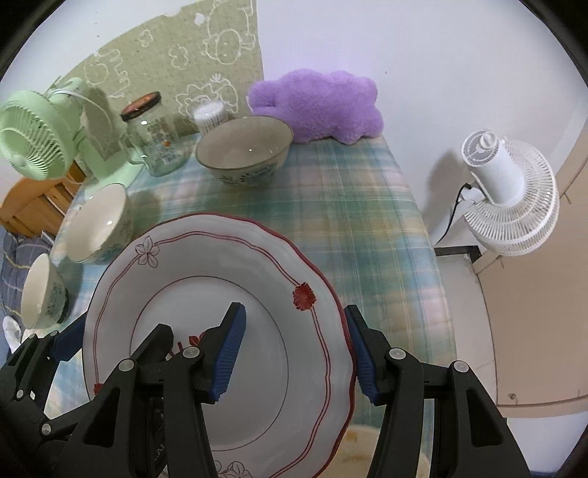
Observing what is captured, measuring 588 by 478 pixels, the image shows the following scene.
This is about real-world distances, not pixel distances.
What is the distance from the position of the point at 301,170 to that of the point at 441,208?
0.622 m

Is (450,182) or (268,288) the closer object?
(268,288)

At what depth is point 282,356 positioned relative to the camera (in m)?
0.118

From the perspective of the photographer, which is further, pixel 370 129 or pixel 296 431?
pixel 370 129

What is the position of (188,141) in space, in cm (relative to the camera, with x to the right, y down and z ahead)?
(-21.1, -22.3, 38.5)

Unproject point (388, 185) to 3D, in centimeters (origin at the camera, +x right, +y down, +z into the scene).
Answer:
(14.1, -9.6, 30.1)

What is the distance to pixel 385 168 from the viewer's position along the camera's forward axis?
31.8cm

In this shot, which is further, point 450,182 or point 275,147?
point 450,182

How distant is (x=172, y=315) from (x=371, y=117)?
0.383 metres

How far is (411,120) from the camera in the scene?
38.9 centimetres

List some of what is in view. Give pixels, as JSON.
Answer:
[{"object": "yellow-flowered plate", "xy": [354, 455]}, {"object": "white fan", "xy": [510, 194]}]

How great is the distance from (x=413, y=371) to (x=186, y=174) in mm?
389

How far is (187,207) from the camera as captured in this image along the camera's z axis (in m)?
0.298

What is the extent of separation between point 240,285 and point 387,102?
0.455 metres

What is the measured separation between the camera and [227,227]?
0.127 metres

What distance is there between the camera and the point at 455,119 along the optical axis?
0.362 metres

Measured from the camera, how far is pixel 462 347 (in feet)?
2.633

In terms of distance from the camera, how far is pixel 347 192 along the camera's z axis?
29.6 centimetres
